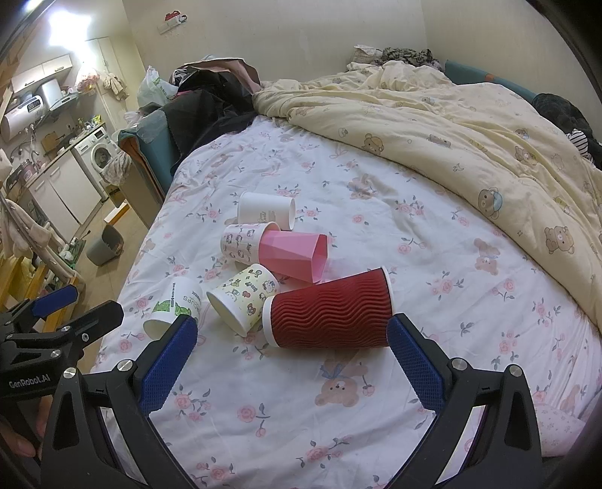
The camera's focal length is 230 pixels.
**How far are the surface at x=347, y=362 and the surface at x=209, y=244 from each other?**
11.8 in

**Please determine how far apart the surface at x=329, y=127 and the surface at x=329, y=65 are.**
42.9 in

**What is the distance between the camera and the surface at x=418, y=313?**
9.7 in

